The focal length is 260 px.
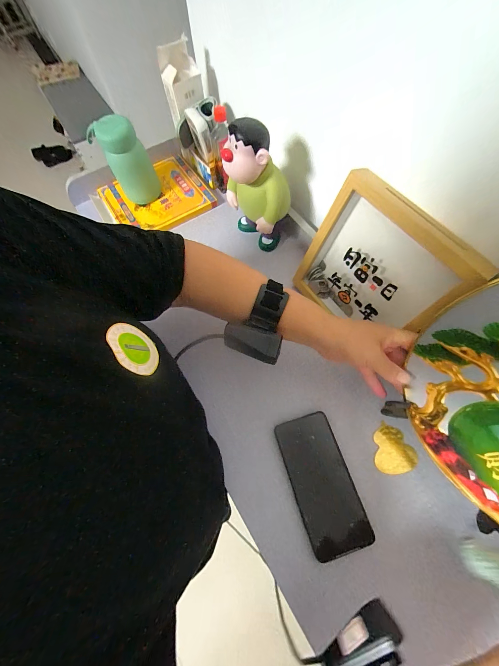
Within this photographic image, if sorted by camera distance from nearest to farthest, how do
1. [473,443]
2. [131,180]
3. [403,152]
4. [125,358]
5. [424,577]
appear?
[125,358], [473,443], [424,577], [131,180], [403,152]

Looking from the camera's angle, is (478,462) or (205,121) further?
(205,121)

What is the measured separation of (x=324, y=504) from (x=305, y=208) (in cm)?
49.4

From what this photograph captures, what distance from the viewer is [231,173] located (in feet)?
1.252

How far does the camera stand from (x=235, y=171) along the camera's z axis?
0.374 meters

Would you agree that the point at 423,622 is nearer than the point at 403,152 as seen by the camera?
Yes

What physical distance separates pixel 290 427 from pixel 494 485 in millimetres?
226

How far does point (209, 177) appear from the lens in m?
0.576

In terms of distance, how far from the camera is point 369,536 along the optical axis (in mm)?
320

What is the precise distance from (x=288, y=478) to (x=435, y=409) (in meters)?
0.203

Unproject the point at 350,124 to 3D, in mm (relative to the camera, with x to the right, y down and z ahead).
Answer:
(269, -551, 701)

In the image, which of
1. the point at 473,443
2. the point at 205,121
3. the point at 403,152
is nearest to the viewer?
the point at 473,443

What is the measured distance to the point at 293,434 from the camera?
0.373 meters

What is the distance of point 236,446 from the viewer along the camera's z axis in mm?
377

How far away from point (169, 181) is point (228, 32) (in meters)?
0.267

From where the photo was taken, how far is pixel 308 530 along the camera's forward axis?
0.332 metres

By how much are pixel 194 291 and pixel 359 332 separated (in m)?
0.206

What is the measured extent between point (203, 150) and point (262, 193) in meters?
0.250

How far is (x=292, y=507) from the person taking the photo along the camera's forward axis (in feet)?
1.137

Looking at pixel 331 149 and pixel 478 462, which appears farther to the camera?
pixel 331 149

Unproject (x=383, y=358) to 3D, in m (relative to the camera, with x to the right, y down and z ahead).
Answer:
(0.148, 0.028, 0.291)

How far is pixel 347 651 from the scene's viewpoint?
221 mm

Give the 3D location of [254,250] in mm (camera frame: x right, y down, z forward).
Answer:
(10, -163, 523)
